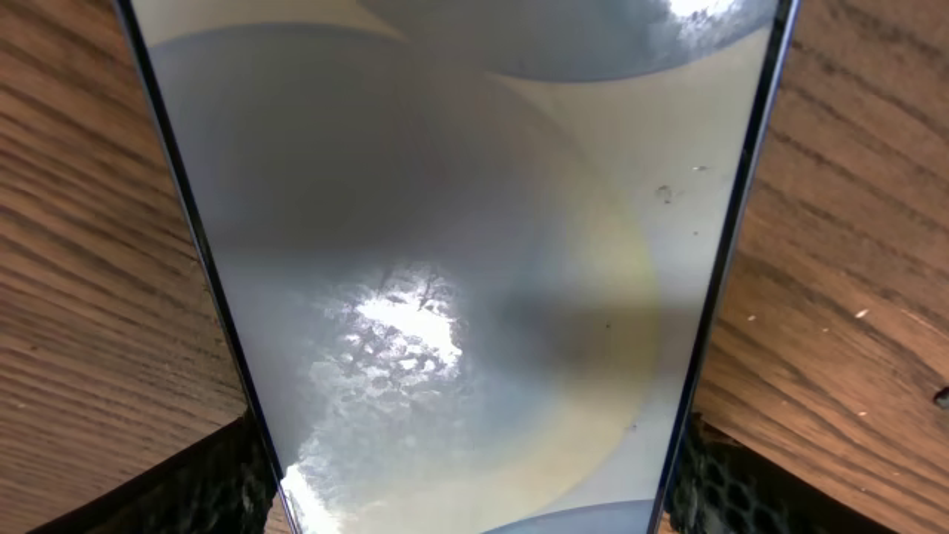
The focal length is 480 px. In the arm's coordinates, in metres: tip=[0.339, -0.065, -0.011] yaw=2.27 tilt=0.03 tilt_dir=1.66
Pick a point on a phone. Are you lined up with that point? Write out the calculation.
Phone: at (463, 163)
Spot straight below the gripper: (471, 434)
Gap right in the image ≈ -0.001 m
Gap up in the image ≈ 0.055 m
Image right, in the arm's axes = (cos(yaw), sin(yaw)) = (cos(2.27), sin(2.27)) = (-0.644, 0.765)
Image up, in the arm's axes = (-sin(yaw), cos(yaw)) = (-0.765, -0.644)
Move = gap right × image right + gap up × image up = -0.001 × (-0.644, 0.765) + 0.055 × (-0.765, -0.644) = (-0.041, -0.036) m
New position = tip + move = (0.339, -0.065) + (-0.041, -0.036) = (0.298, -0.101) m
Length of the move = √((-0.041)² + (-0.036)²) = 0.055 m
Lined up (within 0.02 m)? 0.055 ≥ 0.02, so no
